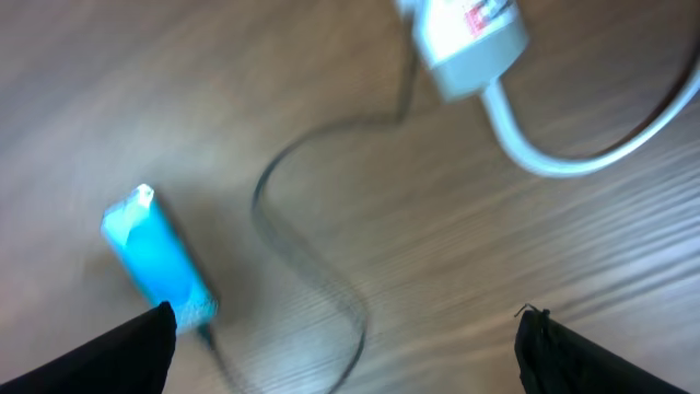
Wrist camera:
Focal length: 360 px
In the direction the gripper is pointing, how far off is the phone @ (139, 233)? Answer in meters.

0.240

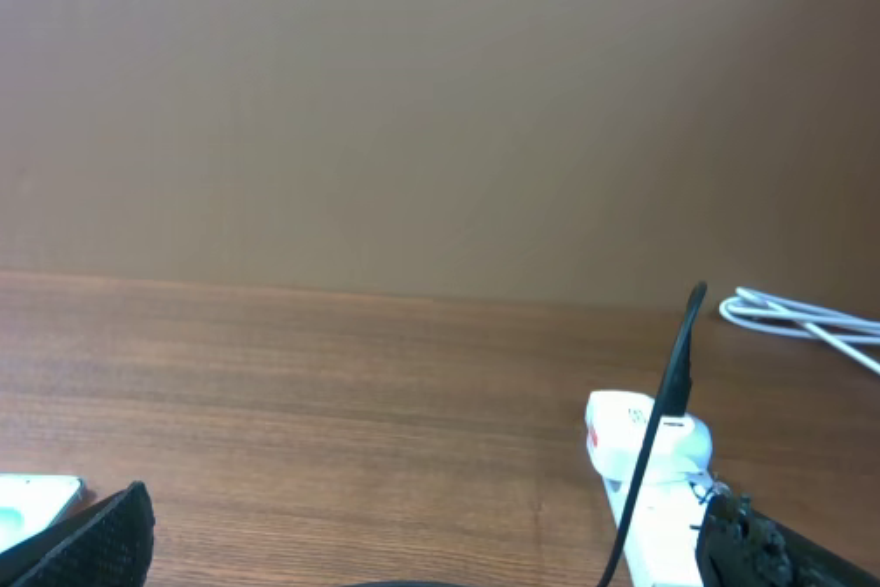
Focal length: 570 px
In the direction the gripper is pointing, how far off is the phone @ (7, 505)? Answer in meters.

0.174

